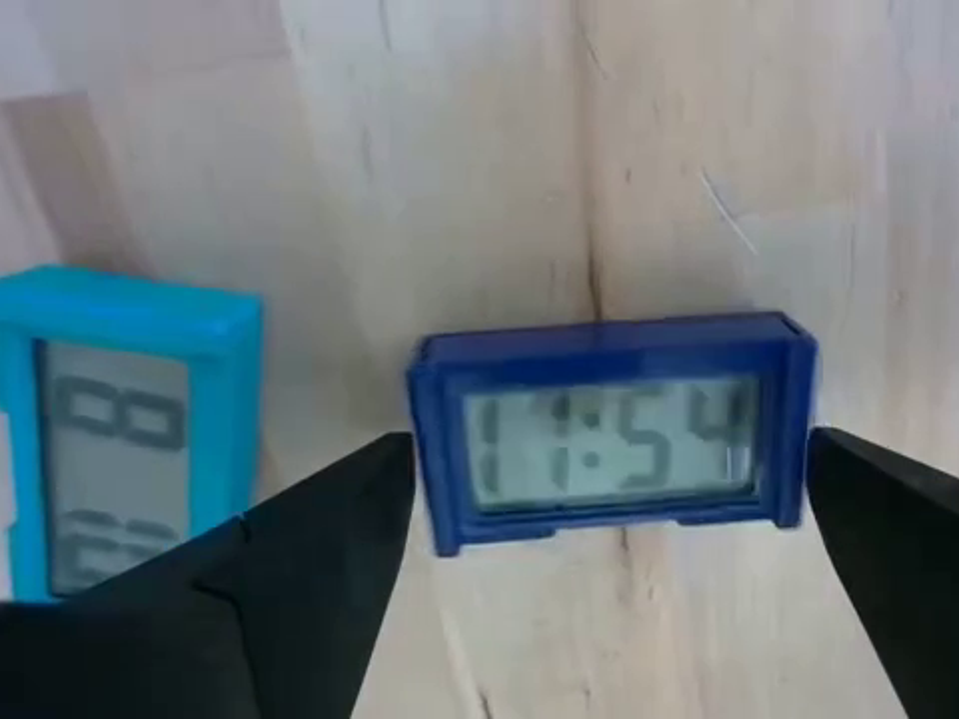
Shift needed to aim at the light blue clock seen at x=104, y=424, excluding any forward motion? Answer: left 8.2 cm, up 1.0 cm
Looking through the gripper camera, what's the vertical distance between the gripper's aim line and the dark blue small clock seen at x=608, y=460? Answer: up 0.2 cm
